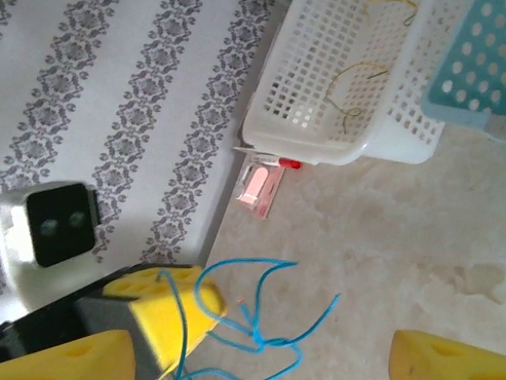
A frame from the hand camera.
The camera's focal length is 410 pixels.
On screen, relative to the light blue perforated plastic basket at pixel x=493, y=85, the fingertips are lower.
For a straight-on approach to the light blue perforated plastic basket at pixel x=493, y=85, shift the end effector 0.180 metres right and 0.016 metres up.
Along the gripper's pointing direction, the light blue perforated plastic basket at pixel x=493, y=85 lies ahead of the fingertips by 0.246 metres.
